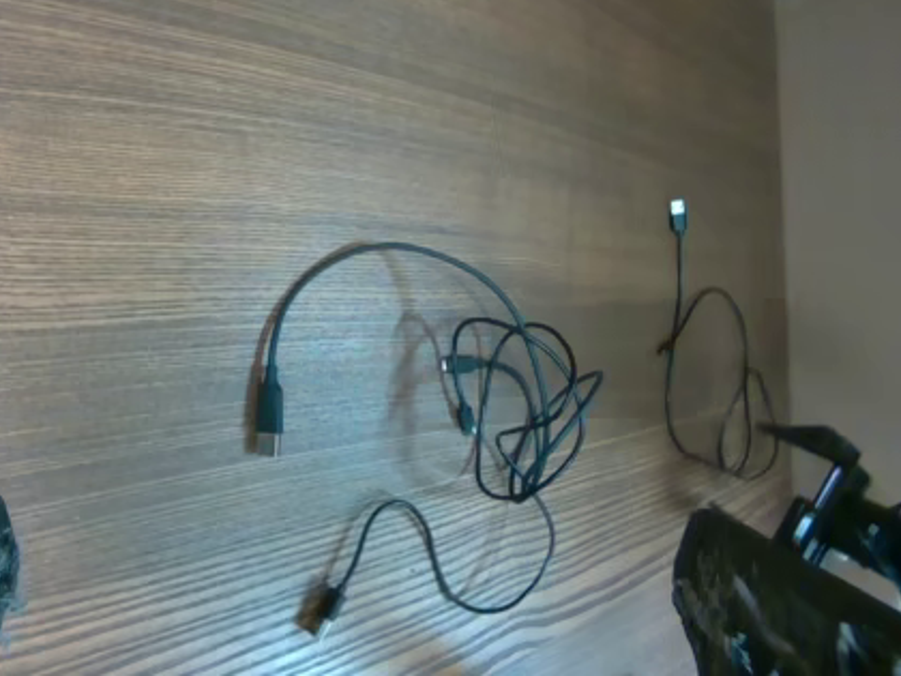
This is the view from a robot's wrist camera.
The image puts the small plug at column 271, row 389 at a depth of 38.4 centimetres.
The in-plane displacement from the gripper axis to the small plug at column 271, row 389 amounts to 4.6 centimetres left and 14.5 centimetres down.
